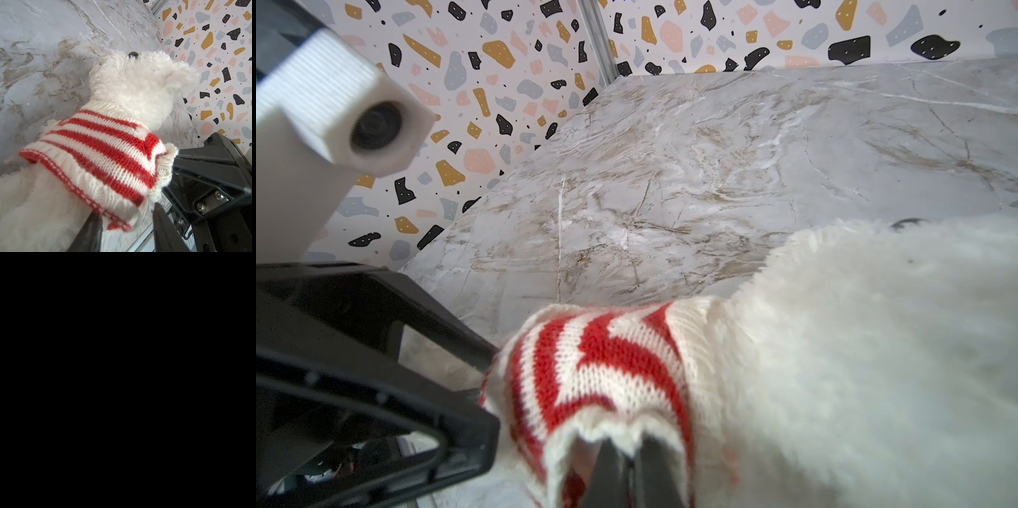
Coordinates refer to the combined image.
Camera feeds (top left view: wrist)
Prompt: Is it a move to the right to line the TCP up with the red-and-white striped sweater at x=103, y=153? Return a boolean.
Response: false

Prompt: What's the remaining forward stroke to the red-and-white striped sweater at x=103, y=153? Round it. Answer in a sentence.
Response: Along the tool axis, the red-and-white striped sweater at x=103, y=153 sits beyond the tool tip by 2 cm.

